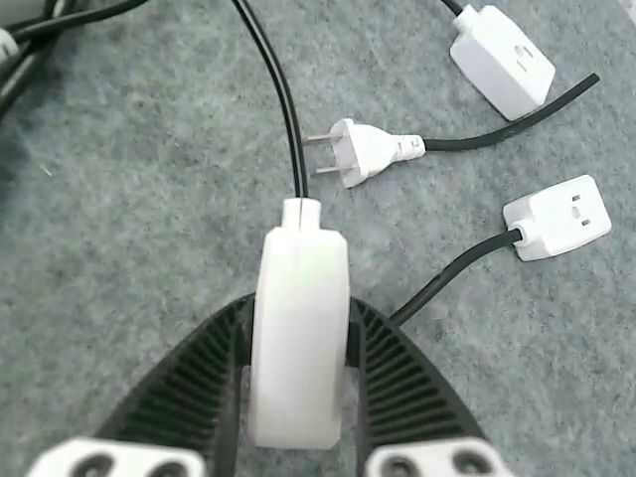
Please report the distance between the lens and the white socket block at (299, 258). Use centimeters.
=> Roughly 12.0 cm
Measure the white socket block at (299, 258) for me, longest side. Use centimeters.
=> Roughly 6.5 cm
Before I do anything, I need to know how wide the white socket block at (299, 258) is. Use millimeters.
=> Roughly 24 mm
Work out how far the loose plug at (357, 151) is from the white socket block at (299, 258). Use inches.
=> Roughly 2.4 in
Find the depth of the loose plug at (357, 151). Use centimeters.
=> Roughly 16.3 cm
